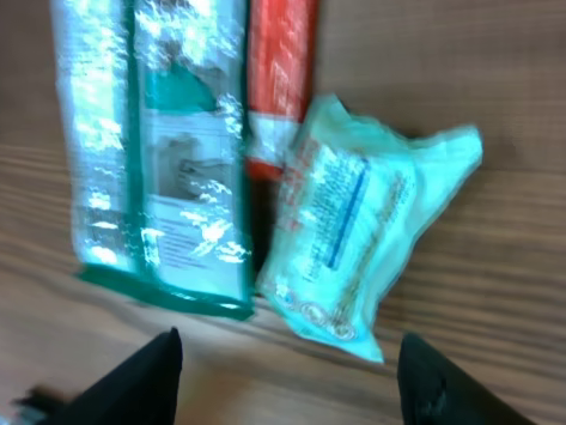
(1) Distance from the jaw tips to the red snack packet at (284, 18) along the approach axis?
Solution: That'd be 5.1 in.
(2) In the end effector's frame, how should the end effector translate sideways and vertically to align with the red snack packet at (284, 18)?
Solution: Move 0.1 in left and 3.0 in up.
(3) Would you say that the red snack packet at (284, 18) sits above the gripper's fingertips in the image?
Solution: Yes.
